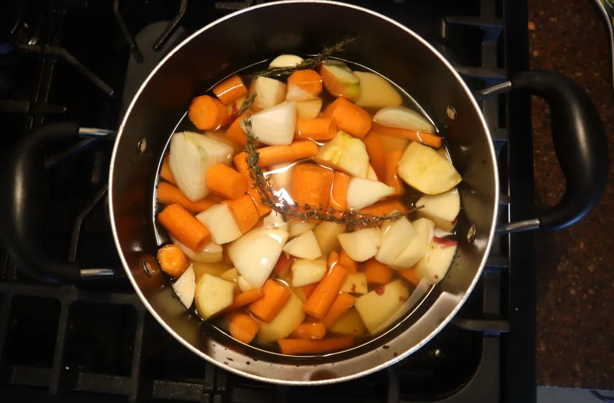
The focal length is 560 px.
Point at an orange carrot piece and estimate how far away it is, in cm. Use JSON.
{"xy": [313, 345], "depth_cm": 44.7}
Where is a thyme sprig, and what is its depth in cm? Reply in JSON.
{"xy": [297, 207], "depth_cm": 44.8}
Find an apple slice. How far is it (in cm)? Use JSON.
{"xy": [427, 170], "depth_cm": 46.3}
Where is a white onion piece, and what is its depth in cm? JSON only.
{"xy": [195, 161], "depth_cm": 45.8}
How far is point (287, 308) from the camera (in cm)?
45.1
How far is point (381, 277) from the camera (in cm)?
46.0
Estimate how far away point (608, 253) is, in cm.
50.8
